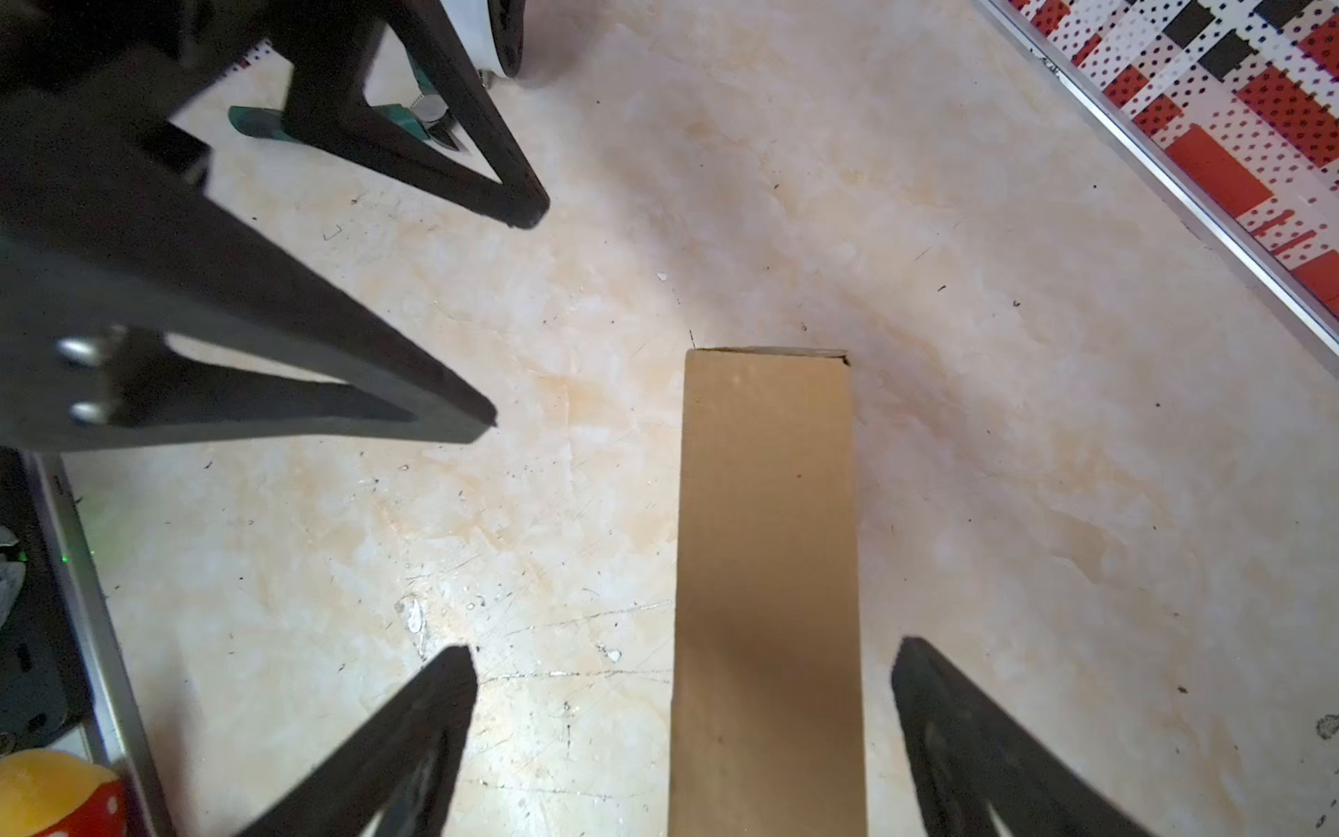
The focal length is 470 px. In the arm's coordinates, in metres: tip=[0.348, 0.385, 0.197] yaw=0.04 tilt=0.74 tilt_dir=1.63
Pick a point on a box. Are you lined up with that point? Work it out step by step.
Box: at (764, 716)
Going straight down, the gripper lands at: (674, 646)
Gap right in the picture ≈ 0.022 m
Gap up in the picture ≈ -0.015 m
Picture right, in the arm's axes = (cos(yaw), sin(yaw)) = (cos(0.04), sin(0.04)) = (0.999, 0.040)
Picture up, in the arm's axes = (-sin(yaw), cos(yaw)) = (-0.040, 0.999)
Move = gap right × picture right + gap up × picture up = 0.022 × (0.999, 0.040) + (-0.015) × (-0.040, 0.999) = (0.023, -0.014) m
Target = tip + move = (0.348, 0.385) + (0.023, -0.014) = (0.371, 0.371) m
Length of the move = √(0.023² + (-0.014)²) = 0.027 m
Lined up (within 0.02 m)? 0.027 ≥ 0.02, so no
